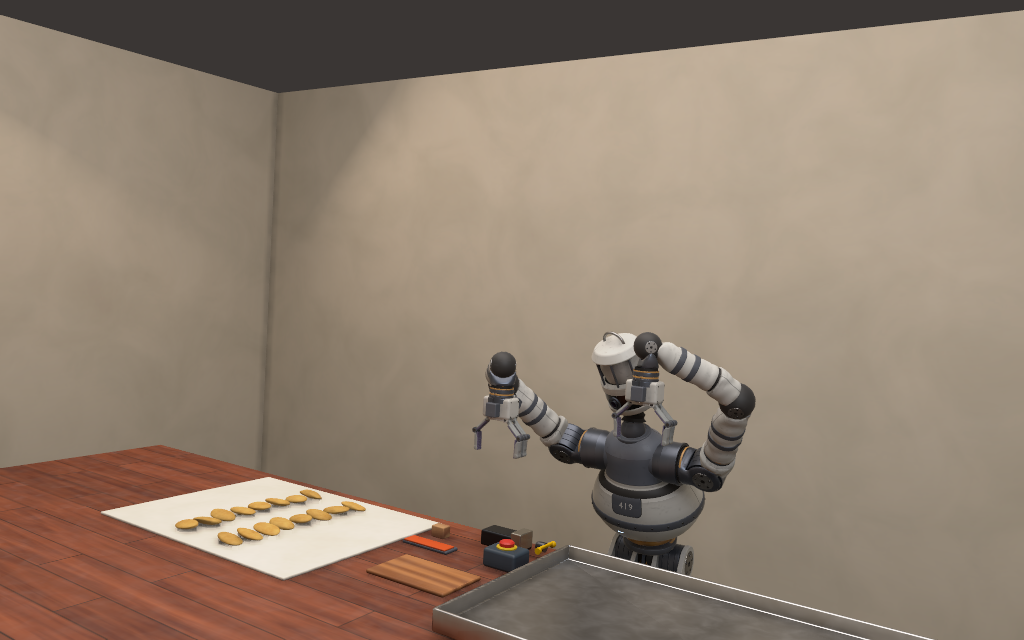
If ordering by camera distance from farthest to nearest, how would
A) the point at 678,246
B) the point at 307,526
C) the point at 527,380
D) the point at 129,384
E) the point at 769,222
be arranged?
the point at 129,384
the point at 527,380
the point at 678,246
the point at 769,222
the point at 307,526

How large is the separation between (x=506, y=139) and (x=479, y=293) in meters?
0.690

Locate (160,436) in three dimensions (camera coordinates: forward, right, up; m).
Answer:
(4.012, -1.707, -0.566)

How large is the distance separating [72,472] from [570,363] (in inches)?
73.43

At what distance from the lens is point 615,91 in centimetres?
333.8

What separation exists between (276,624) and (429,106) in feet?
9.194

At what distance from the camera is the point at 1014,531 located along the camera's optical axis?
2.587 metres

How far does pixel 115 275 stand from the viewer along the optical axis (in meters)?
3.759

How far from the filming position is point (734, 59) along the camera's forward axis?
3068 millimetres

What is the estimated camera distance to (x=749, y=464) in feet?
9.999

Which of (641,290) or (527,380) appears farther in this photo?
(527,380)

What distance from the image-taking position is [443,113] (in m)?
3.824

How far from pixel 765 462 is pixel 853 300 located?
0.661 meters

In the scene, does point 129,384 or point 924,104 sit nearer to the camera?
point 924,104

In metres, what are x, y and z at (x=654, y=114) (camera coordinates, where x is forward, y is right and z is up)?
(3.246, 0.560, 0.807)

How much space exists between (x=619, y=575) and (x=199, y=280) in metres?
2.981

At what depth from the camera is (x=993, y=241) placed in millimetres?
2614

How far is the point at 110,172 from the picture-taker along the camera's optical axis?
3.703 meters

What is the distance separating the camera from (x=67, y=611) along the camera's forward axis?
1552 millimetres

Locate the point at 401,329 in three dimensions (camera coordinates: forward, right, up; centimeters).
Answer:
(397.4, -53.1, -4.6)

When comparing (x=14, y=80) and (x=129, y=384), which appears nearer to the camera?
(x=14, y=80)

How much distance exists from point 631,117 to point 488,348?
3.839 ft

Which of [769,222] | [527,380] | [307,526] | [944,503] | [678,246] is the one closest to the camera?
[307,526]
